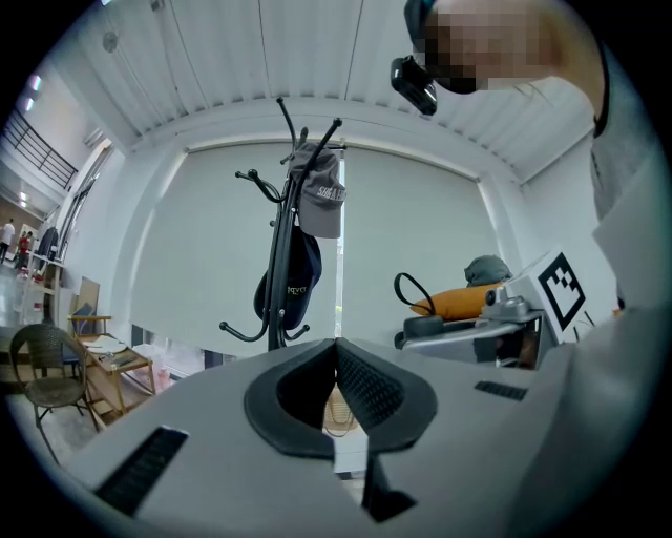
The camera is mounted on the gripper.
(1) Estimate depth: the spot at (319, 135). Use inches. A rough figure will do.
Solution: Close to 48 in.
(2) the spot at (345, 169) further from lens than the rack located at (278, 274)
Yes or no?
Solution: Yes
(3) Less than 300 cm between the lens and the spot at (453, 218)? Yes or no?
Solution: Yes
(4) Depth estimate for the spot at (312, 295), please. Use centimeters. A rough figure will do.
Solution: I'd estimate 95 cm.
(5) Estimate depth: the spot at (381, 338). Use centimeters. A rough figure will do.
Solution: Looks like 92 cm.
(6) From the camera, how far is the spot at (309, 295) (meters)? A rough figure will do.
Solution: About 0.36 m.
